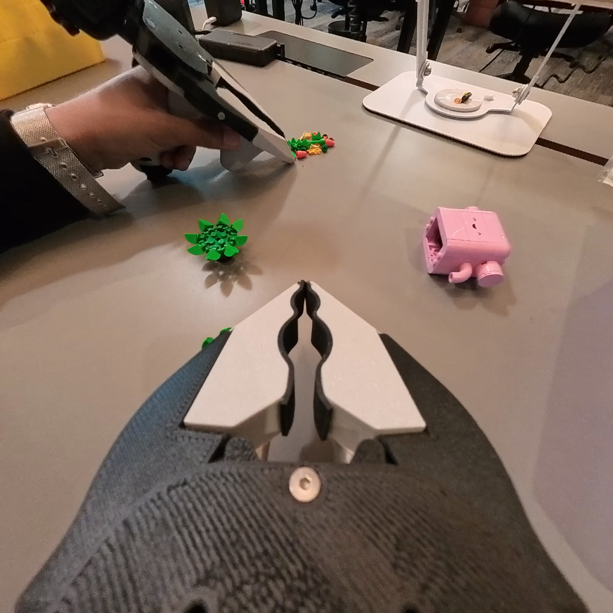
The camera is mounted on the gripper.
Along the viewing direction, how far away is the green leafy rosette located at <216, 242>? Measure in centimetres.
20.6 centimetres
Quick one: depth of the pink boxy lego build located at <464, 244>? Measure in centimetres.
18.5 centimetres
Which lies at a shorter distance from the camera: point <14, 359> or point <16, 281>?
Point <14, 359>
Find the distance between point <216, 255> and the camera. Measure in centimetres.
19.6 centimetres
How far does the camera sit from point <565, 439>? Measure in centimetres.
15.1 centimetres
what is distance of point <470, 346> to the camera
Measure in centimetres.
18.2 centimetres
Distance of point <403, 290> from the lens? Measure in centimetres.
20.6 centimetres
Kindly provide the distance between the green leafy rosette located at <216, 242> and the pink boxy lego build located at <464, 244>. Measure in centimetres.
18.7 centimetres
